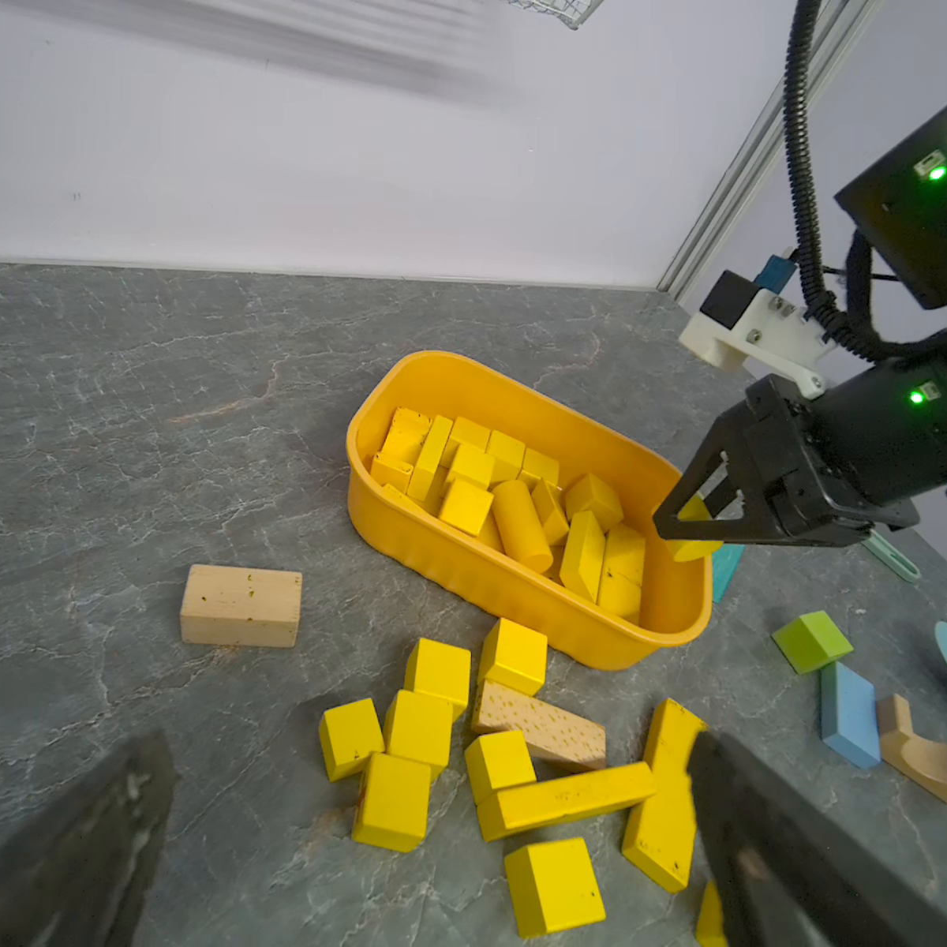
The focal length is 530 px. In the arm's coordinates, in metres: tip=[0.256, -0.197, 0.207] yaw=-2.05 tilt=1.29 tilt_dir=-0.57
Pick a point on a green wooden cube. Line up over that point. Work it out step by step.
Green wooden cube: pixel (811, 642)
Going straight down, the gripper lands at: (287, 937)
Gap right in the image ~ 0.341 m
Gap up in the image ~ 0.157 m
Image right, in the arm's axes = (cos(yaw), sin(yaw)) = (cos(-2.05), sin(-2.05)) = (-0.461, -0.887)
Image up, in the arm's axes = (-sin(yaw), cos(yaw)) = (0.887, -0.461)
Move = gap right * image right + gap up * image up = 0.341 * (-0.461, -0.887) + 0.157 * (0.887, -0.461) = (-0.018, -0.375) m
Target = tip + move = (0.256, -0.197) + (-0.018, -0.375) = (0.238, -0.572) m
Length of the move = sqrt((-0.018)**2 + (-0.375)**2) = 0.375 m
Lined up before the move (within 0.02 m)? 0.375 >= 0.02, so no
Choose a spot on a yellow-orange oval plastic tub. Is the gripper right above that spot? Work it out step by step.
Yellow-orange oval plastic tub: pixel (437, 383)
Going straight down, the gripper lands at: (287, 937)
Gap right in the image ~ 0.060 m
Gap up in the image ~ 0.314 m
Image right, in the arm's axes = (cos(yaw), sin(yaw)) = (cos(-2.05), sin(-2.05)) = (-0.461, -0.887)
Image up, in the arm's axes = (-sin(yaw), cos(yaw)) = (0.887, -0.461)
Move = gap right * image right + gap up * image up = 0.060 * (-0.461, -0.887) + 0.314 * (0.887, -0.461) = (0.251, -0.198) m
Target = tip + move = (0.256, -0.197) + (0.251, -0.198) = (0.507, -0.395) m
Length of the move = sqrt(0.251**2 + (-0.198)**2) = 0.320 m
Lined up (within 0.02 m)? 0.320 >= 0.02, so no
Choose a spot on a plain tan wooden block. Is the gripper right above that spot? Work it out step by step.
Plain tan wooden block: pixel (237, 603)
Going straight down, the gripper lands at: (287, 937)
Gap right in the image ~ -0.049 m
Gap up in the image ~ 0.122 m
Image right, in the arm's axes = (cos(yaw), sin(yaw)) = (cos(-2.05), sin(-2.05)) = (-0.461, -0.887)
Image up, in the arm's axes = (-sin(yaw), cos(yaw)) = (0.887, -0.461)
Move = gap right * image right + gap up * image up = -0.049 * (-0.461, -0.887) + 0.122 * (0.887, -0.461) = (0.131, -0.013) m
Target = tip + move = (0.256, -0.197) + (0.131, -0.013) = (0.387, -0.210) m
Length of the move = sqrt(0.131**2 + (-0.013)**2) = 0.132 m
Lined up (within 0.02 m)? 0.132 >= 0.02, so no
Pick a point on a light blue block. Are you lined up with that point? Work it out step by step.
Light blue block: pixel (847, 695)
Going straight down, the gripper lands at: (287, 937)
Gap right in the image ~ 0.360 m
Gap up in the image ~ 0.126 m
Image right, in the arm's axes = (cos(yaw), sin(yaw)) = (cos(-2.05), sin(-2.05)) = (-0.461, -0.887)
Image up, in the arm's axes = (-sin(yaw), cos(yaw)) = (0.887, -0.461)
Move = gap right * image right + gap up * image up = 0.360 * (-0.461, -0.887) + 0.126 * (0.887, -0.461) = (-0.054, -0.377) m
Target = tip + move = (0.256, -0.197) + (-0.054, -0.377) = (0.202, -0.574) m
Length of the move = sqrt((-0.054)**2 + (-0.377)**2) = 0.381 m
Lined up (within 0.02 m)? 0.381 >= 0.02, so no
